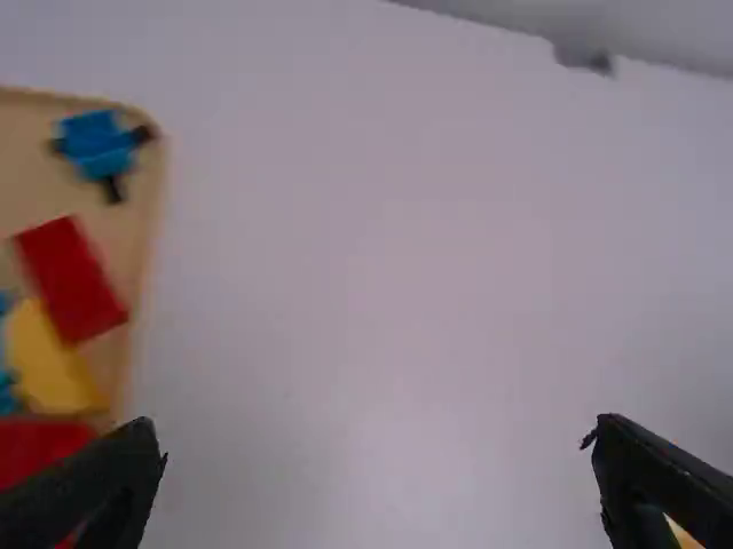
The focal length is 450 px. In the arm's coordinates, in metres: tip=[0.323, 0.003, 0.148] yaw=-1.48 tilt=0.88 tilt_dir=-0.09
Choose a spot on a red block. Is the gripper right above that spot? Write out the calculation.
Red block: at (72, 278)
Going straight down, the gripper lands at: (311, 460)
Error right in the image ≈ -0.135 m
Error up in the image ≈ 0.091 m
Image right, in the arm's axes = (cos(yaw), sin(yaw)) = (cos(-1.48), sin(-1.48)) = (0.091, -0.996)
Image up, in the arm's axes = (-sin(yaw), cos(yaw)) = (0.996, 0.091)
Move = error right × image right + error up × image up = -0.135 × (0.091, -0.996) + 0.091 × (0.996, 0.091) = (0.078, 0.143) m
New position = tip + move = (0.323, 0.003) + (0.078, 0.143) = (0.401, 0.146) m
Length of the move = √(0.078² + 0.143²) = 0.163 m
Lined up (within 0.02 m)? 0.163 ≥ 0.02, so no
